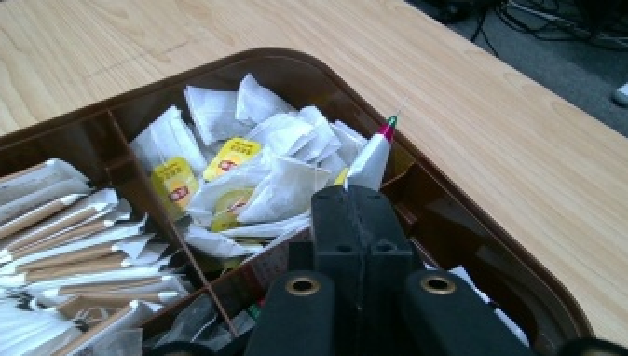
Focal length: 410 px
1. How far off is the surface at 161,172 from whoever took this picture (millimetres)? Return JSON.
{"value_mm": 231}
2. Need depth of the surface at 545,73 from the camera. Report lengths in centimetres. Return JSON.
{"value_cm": 142}
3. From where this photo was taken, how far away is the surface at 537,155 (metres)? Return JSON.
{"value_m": 0.31}
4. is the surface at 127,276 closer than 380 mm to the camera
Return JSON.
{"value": true}
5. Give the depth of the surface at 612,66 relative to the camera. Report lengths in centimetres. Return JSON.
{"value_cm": 146}
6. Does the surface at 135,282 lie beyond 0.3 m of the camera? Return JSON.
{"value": false}
